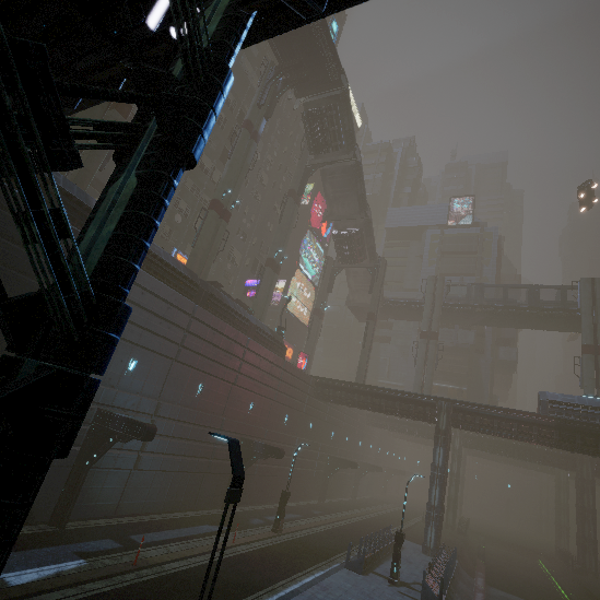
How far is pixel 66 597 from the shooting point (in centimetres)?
1018

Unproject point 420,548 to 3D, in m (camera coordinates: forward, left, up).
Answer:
(28.83, -10.06, -20.74)

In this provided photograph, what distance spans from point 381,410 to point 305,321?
2452 centimetres

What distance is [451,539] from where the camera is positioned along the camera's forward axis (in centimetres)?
3685

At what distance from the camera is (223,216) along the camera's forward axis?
29.7 m

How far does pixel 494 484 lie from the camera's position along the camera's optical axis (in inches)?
2880

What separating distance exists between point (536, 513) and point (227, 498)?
8735 centimetres

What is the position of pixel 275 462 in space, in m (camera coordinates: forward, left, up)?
(30.54, 2.11, -14.36)

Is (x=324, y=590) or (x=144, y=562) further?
(x=324, y=590)

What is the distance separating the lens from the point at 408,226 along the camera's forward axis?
72.5 meters

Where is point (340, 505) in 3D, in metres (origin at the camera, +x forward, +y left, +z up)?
(39.50, -4.64, -23.48)

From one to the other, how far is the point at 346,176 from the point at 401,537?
35.1 m

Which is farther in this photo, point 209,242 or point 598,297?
point 598,297

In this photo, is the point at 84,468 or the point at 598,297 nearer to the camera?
the point at 84,468

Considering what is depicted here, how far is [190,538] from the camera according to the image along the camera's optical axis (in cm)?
1744

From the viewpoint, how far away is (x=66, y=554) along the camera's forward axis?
12.6 meters

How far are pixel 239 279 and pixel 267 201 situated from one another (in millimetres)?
11492

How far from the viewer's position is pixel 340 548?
22.7 m

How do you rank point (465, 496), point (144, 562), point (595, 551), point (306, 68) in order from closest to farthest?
point (144, 562) → point (306, 68) → point (595, 551) → point (465, 496)

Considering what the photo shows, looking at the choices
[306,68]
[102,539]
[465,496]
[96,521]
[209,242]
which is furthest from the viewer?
[465,496]

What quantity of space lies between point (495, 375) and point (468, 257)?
74.4 ft

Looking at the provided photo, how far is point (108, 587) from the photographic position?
11.3 meters

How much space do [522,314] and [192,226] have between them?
40095mm
